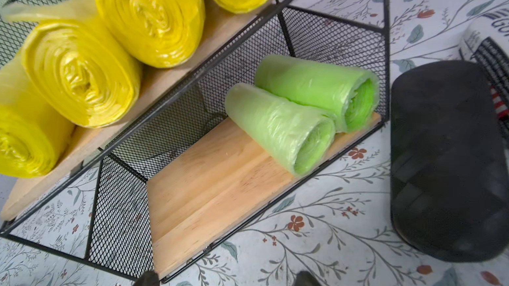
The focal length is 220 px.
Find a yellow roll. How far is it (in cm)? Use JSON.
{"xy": [150, 2], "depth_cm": 10.1}
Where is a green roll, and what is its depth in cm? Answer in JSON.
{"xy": [292, 129], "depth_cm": 20.2}
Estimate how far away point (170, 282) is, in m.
0.25
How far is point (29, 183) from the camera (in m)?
0.15
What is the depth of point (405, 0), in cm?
30.1
